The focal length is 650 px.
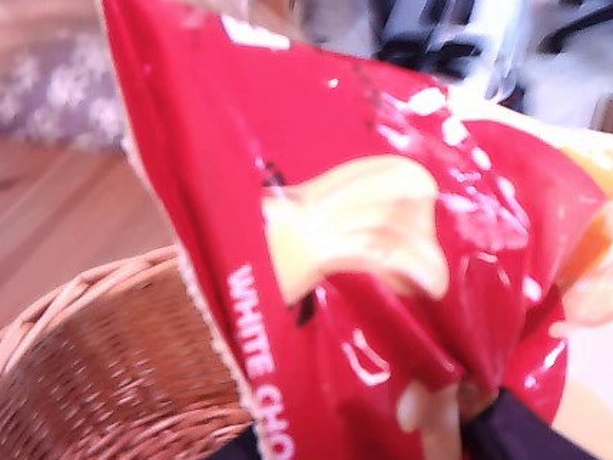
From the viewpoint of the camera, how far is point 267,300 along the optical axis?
0.081 metres

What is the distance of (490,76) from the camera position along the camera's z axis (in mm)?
1236

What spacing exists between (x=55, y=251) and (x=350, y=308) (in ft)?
1.447

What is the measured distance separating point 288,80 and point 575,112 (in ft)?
5.732

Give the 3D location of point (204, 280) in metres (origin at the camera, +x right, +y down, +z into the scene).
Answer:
(-0.013, 0.006, 0.085)

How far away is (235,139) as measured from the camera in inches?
3.54

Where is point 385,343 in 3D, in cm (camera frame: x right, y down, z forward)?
(1.0, 1.4, 8.2)

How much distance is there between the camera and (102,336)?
0.971 feet

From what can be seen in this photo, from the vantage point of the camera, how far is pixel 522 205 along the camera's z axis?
3.96 inches

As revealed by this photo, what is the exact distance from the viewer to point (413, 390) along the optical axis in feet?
0.267

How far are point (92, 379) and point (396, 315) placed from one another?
0.257 m

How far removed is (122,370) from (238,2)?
0.272 metres

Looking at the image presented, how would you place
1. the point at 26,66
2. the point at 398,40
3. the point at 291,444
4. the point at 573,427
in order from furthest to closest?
the point at 398,40 > the point at 26,66 > the point at 573,427 > the point at 291,444

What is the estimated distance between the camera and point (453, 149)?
0.099 metres

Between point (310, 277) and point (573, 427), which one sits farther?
point (573, 427)

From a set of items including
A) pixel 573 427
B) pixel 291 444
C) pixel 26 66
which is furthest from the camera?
pixel 26 66

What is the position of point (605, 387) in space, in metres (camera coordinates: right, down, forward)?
(0.054, 0.028, 0.113)

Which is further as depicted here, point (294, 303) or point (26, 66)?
point (26, 66)

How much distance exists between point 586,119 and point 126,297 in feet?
5.257

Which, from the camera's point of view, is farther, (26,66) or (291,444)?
(26,66)

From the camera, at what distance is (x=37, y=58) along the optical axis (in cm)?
55.9

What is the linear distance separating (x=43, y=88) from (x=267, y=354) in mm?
554

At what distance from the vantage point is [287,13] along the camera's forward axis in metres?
0.462
